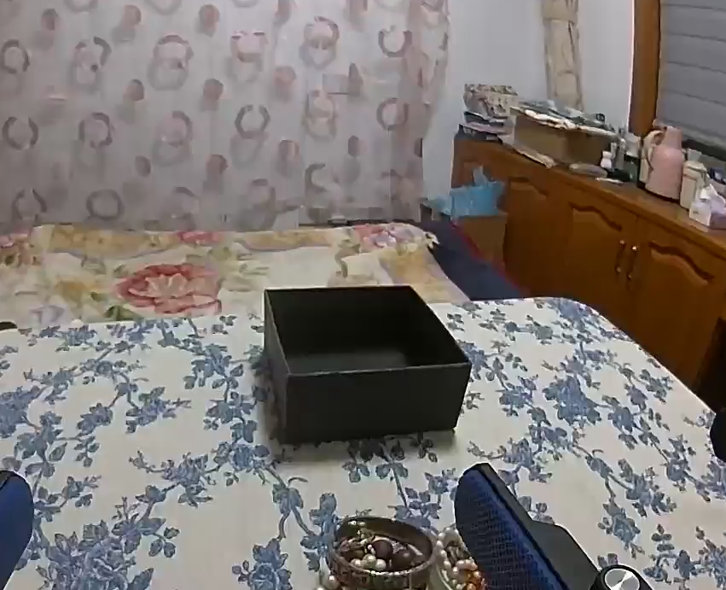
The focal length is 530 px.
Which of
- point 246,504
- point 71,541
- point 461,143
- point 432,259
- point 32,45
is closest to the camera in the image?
point 71,541

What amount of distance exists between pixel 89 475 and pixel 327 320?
23.1cm

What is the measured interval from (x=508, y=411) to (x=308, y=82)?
199.1 cm

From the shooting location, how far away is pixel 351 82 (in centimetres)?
214.7

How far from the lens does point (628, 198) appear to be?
60.81 inches

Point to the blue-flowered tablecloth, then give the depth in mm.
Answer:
(119,428), 329 mm

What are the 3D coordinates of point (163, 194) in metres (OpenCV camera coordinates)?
(-0.824, -0.434, 2.068)

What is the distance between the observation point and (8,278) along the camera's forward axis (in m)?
1.056

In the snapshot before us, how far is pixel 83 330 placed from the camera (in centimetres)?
44.0

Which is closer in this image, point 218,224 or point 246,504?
point 246,504

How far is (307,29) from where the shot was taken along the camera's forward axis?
78.91 inches

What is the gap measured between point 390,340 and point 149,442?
225 mm

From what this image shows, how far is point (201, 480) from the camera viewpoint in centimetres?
29.9

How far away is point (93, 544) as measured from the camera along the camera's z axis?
0.777ft

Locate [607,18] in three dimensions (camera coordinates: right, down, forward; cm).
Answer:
(112.0, -117.0, 186.7)

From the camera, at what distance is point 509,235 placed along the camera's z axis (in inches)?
83.09

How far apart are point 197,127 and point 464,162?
1.208 meters

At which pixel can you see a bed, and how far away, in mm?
(195,265), 1303 mm

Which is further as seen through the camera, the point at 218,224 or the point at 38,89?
the point at 218,224
